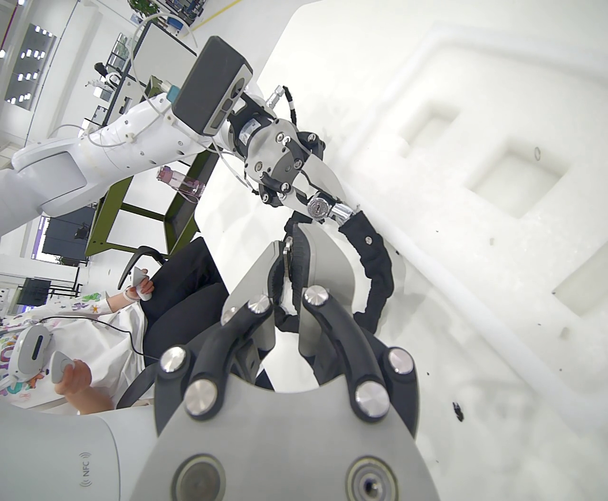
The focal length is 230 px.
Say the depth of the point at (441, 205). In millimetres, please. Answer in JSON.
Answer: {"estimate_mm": 196}
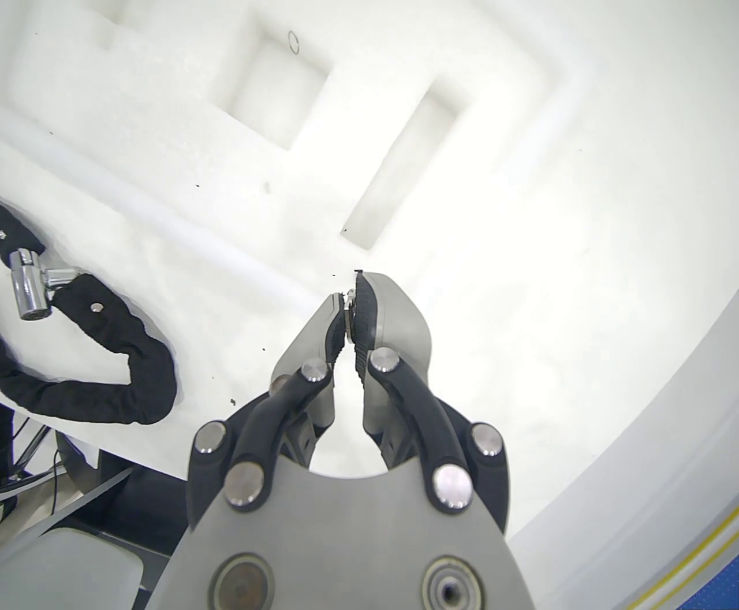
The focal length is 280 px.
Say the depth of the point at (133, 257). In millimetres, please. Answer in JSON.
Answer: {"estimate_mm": 202}
